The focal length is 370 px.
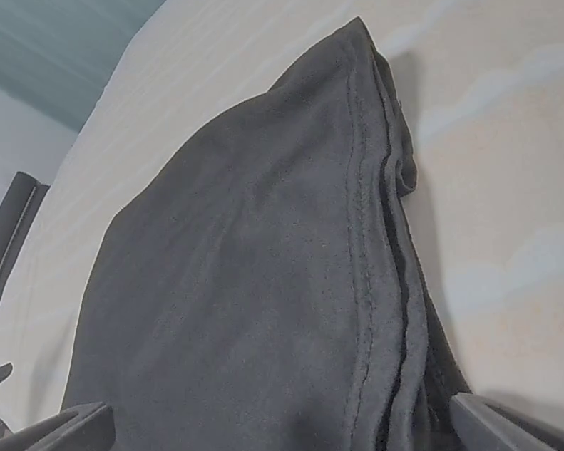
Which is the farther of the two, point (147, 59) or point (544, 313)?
point (147, 59)

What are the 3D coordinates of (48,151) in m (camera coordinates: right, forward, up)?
(-1.616, 2.269, 0.514)

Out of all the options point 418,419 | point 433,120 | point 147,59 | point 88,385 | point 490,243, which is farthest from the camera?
point 147,59

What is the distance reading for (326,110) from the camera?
170 millimetres

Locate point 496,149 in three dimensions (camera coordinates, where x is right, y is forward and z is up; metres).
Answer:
(0.080, 0.125, 0.028)

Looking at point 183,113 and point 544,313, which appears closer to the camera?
point 544,313

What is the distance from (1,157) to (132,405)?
2585 mm

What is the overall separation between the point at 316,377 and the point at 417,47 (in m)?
0.168

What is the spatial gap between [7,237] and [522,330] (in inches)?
102.62

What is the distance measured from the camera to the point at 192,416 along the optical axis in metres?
0.148

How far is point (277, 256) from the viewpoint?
0.156 m

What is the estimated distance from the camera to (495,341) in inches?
3.88

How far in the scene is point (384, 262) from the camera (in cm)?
11.8

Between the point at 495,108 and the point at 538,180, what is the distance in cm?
3.9

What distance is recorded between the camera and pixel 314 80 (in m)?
0.179

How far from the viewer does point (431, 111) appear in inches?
6.11

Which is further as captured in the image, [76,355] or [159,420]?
[76,355]

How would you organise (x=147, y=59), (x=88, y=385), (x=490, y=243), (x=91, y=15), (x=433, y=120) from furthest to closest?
(x=91, y=15) > (x=147, y=59) > (x=88, y=385) > (x=433, y=120) > (x=490, y=243)

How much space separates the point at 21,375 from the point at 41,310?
10.1cm

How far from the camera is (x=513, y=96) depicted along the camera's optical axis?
0.128m

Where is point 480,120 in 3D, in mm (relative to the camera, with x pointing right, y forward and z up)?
(80, 135, 42)

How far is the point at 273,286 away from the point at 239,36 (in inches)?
13.07

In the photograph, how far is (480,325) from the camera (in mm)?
104
